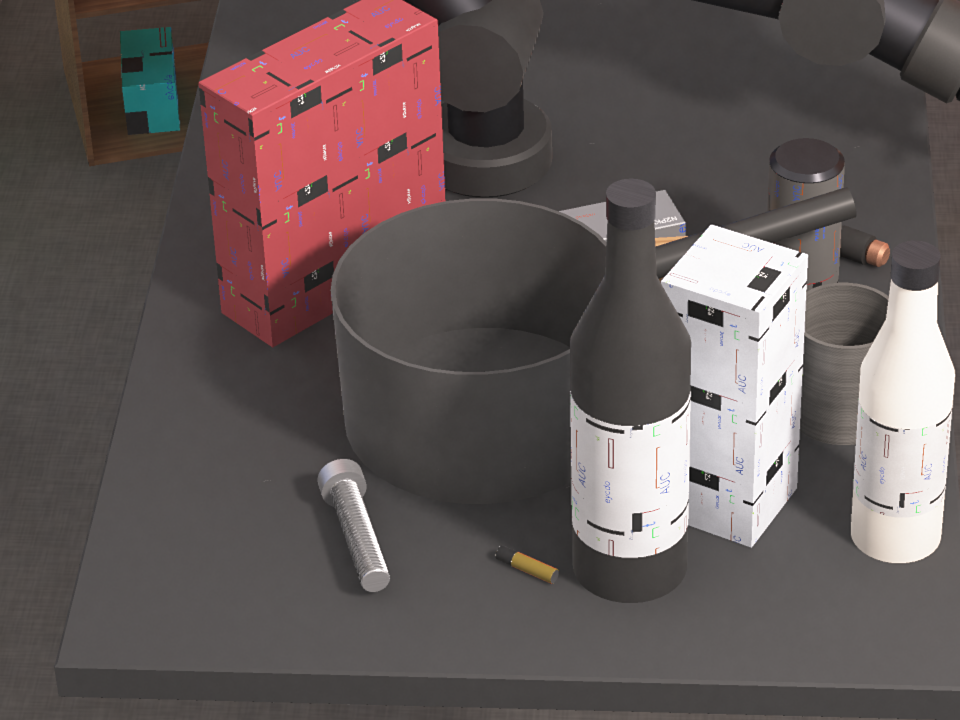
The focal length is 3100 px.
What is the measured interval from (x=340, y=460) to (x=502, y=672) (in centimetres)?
20.9

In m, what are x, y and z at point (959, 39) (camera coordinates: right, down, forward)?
(0.351, -0.234, 2.269)

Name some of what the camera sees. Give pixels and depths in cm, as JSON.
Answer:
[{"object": "plug", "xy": [863, 247], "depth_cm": 229.4}]

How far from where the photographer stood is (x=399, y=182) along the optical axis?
7.432 feet

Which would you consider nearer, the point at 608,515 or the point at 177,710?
the point at 608,515

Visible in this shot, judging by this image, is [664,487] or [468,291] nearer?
[664,487]

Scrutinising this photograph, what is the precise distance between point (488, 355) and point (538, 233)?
0.100 m

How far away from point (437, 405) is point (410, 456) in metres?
0.057

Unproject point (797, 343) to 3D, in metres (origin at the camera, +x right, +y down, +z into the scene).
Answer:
(0.207, -0.011, 2.023)

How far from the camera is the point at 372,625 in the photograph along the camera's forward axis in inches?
79.41

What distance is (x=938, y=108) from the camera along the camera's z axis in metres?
3.840

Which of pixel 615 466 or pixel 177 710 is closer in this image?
pixel 615 466

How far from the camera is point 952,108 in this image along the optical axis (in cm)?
383.9

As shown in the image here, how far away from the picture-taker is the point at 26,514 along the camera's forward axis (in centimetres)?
328.6

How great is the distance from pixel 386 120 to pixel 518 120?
0.616 ft

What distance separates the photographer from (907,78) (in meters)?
2.296

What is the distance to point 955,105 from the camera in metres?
3.844

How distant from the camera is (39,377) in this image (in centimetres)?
346.9
